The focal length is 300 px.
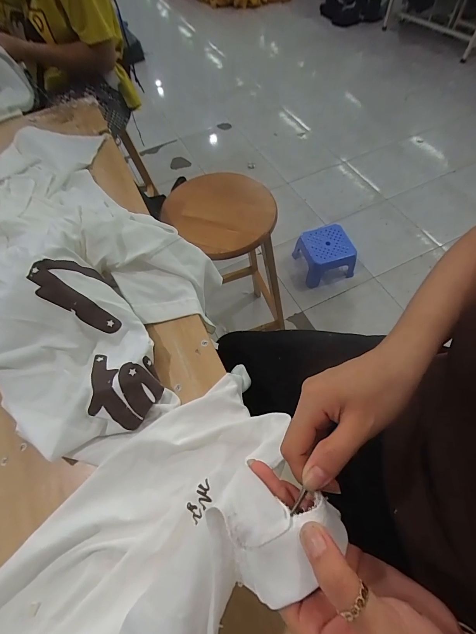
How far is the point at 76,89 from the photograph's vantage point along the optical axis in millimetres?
961

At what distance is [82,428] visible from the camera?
36.8 cm

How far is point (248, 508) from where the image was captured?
18.1 cm

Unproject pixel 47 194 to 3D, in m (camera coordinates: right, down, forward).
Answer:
(-0.391, -0.253, 0.613)

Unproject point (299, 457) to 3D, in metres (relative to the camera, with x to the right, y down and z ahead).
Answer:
(0.043, 0.097, 0.206)

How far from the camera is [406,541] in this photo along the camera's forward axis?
0.984 ft

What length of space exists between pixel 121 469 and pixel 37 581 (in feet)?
0.426

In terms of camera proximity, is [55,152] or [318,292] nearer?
[55,152]

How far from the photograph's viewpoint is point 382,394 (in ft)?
0.663

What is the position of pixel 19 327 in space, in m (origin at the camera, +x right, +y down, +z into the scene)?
(-0.290, 0.014, 0.396)

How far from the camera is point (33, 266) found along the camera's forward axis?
15.42 inches

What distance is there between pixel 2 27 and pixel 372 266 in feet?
5.152

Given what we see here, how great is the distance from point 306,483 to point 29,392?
38.6cm

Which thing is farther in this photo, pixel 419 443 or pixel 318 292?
pixel 318 292

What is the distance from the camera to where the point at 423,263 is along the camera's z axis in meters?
1.420

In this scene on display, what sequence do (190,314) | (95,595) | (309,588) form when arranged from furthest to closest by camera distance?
(190,314) > (95,595) > (309,588)

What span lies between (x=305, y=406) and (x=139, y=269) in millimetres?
365

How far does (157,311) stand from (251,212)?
38.1 cm

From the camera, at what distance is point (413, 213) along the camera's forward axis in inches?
61.52

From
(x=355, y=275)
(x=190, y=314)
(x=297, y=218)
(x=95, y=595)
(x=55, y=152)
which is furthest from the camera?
(x=297, y=218)

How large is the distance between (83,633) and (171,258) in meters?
0.449

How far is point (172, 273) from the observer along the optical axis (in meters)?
0.493

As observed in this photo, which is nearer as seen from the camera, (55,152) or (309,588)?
(309,588)
